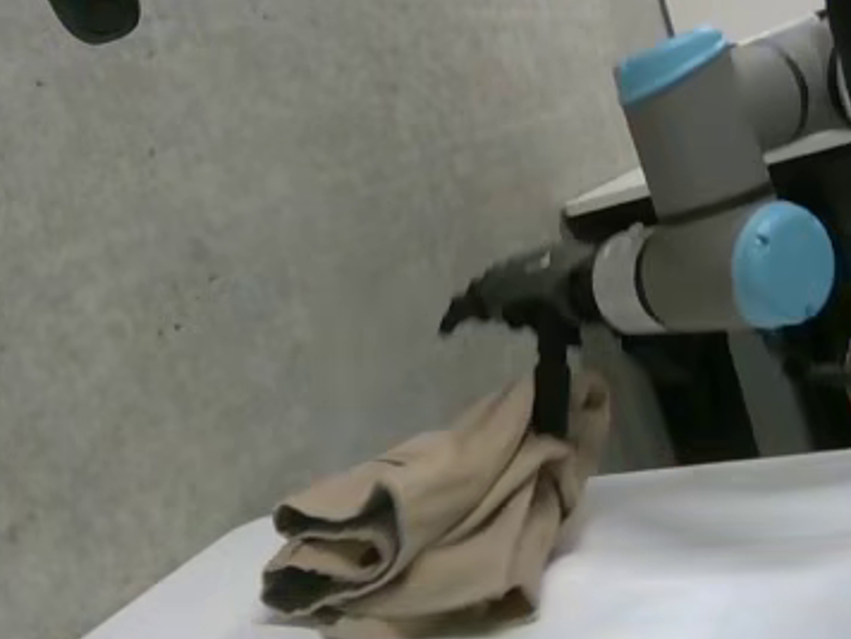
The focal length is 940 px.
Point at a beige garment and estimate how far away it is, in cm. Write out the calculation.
Pixel: (443, 525)
Edges: (296, 621), (602, 444)
Size in pixels = sqrt((602 - 296)**2 + (621 - 444)**2) = 354 px
Actual size ~ 24.8 cm
Depth = focal length * actual size / size in pixels = 940 * 24.8 / 354 = 65.9 cm
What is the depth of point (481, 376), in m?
1.42
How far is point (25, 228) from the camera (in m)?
0.81
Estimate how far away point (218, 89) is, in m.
1.06
